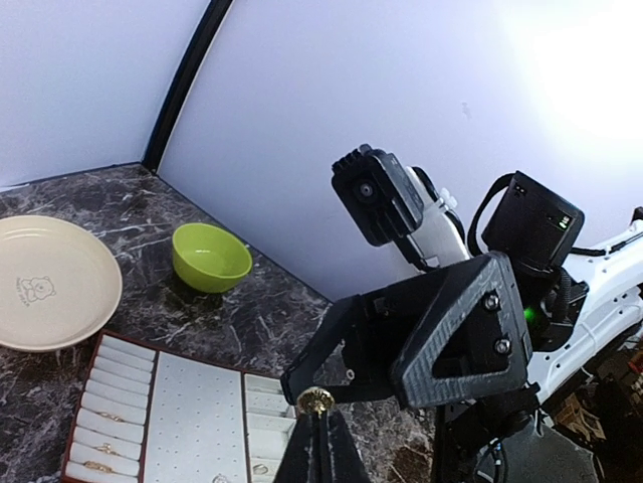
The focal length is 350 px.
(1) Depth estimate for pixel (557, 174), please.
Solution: I'd estimate 18 in.
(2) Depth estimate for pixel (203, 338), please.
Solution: I'd estimate 15 in.
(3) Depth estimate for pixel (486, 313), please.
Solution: I'd estimate 5 in.
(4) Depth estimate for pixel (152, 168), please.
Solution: I'd estimate 28 in.
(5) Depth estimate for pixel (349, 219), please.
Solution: I'd estimate 24 in.
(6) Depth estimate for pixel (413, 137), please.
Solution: I'd estimate 21 in.
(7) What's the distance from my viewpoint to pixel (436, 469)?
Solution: Approximately 14 in.
